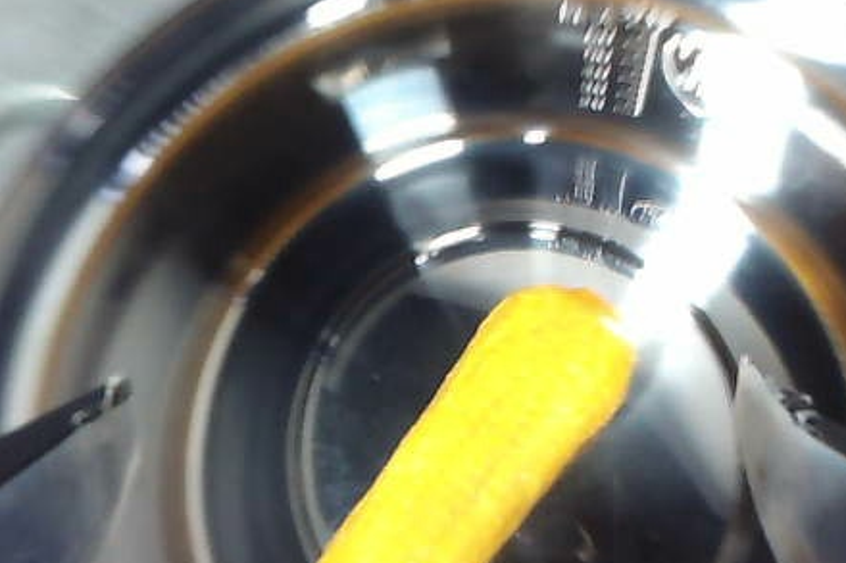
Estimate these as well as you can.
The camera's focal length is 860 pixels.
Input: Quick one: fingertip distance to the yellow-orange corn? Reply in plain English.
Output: 8.1 cm.
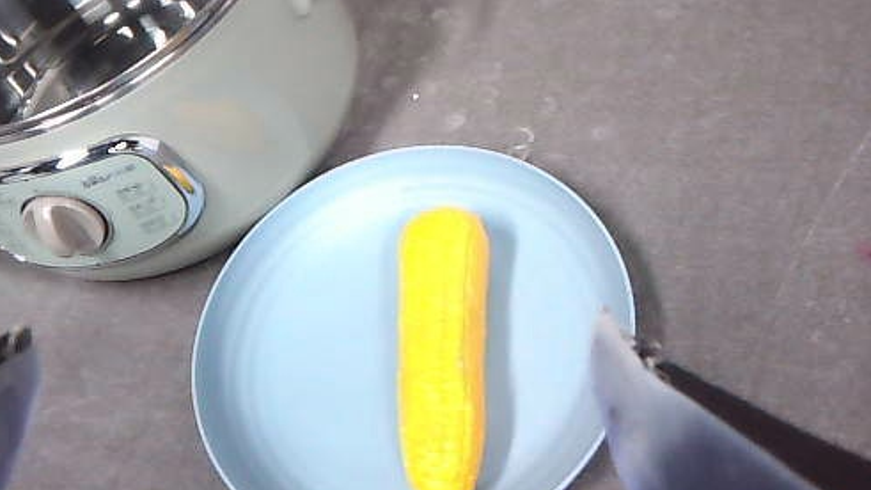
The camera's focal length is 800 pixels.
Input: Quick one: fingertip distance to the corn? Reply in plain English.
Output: 19.9 cm.
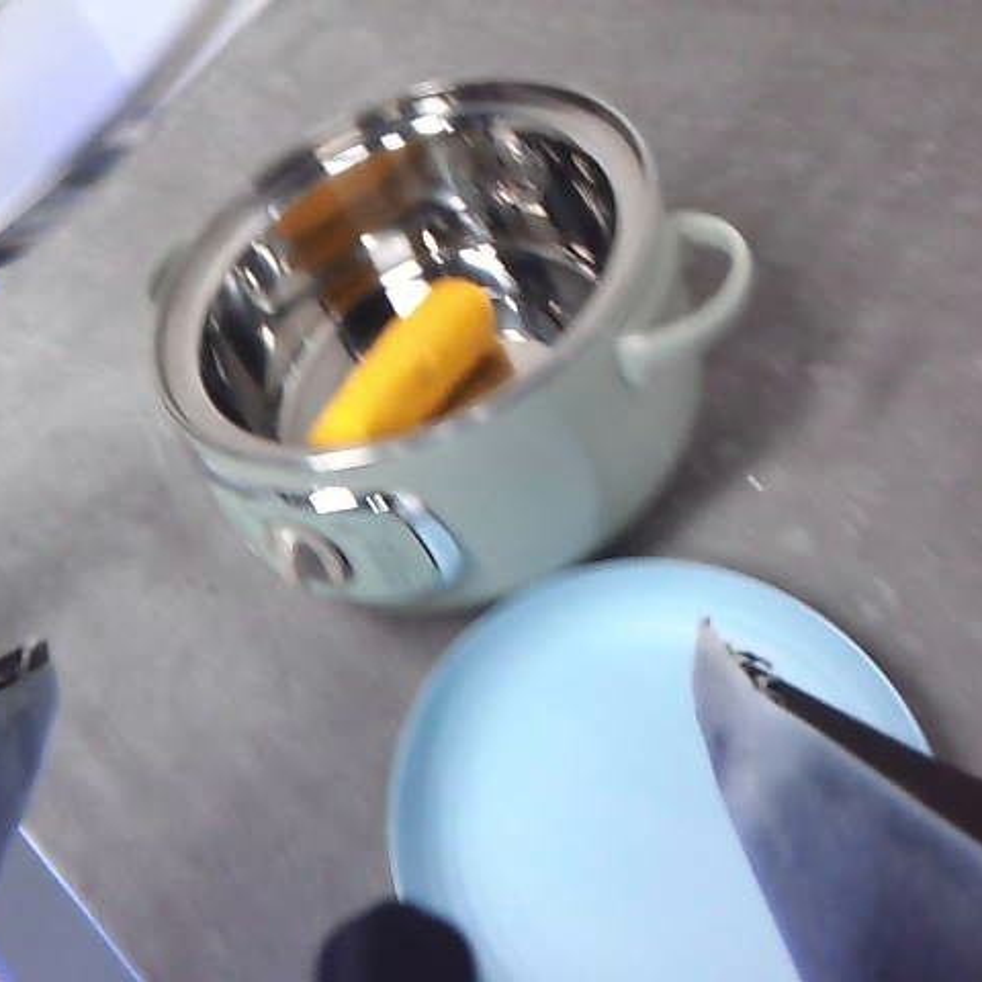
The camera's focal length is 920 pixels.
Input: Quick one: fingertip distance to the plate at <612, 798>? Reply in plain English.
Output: 27.2 cm.
